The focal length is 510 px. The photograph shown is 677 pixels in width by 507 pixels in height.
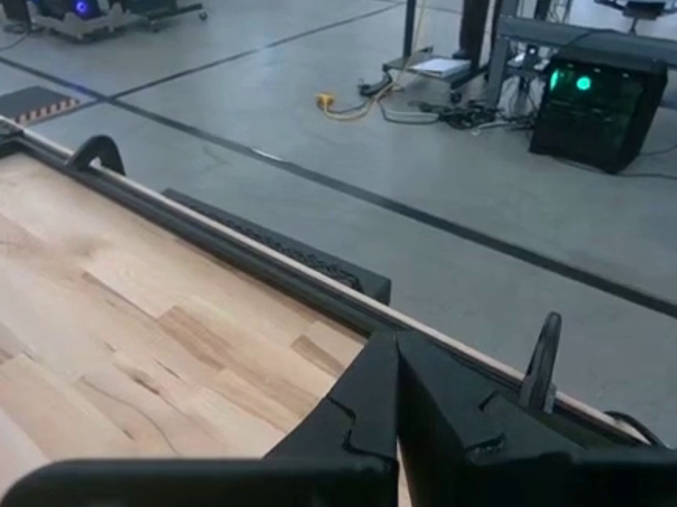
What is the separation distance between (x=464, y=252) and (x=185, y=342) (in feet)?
5.352

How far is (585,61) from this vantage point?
2347mm

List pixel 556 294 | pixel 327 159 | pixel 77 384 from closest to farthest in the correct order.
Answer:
pixel 77 384
pixel 556 294
pixel 327 159

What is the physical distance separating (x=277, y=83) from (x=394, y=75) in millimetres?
796

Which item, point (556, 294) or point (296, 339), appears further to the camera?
point (556, 294)

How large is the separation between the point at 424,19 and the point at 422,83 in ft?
3.769

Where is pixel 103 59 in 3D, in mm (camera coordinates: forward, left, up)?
(3775, 1751, 1444)

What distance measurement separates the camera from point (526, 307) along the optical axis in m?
1.693

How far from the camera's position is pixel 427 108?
3076 mm

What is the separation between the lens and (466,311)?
167.7 centimetres

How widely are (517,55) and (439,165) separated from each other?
1.007 m

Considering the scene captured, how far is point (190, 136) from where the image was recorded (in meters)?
2.750

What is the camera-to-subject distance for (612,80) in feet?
7.587

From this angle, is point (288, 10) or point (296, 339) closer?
point (296, 339)

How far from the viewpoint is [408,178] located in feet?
7.855

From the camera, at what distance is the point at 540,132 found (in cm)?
260.1

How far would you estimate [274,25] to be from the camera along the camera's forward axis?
4.550 meters

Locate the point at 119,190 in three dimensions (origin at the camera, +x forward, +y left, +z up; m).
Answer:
(0.612, 0.266, 0.076)

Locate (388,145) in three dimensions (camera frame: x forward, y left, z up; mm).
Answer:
(2667, -262, 567)

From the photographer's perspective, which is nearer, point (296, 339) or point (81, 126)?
point (296, 339)

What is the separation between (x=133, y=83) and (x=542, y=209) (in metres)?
2.733

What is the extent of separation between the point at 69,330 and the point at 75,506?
1.509 ft

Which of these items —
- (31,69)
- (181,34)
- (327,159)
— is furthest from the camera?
(181,34)
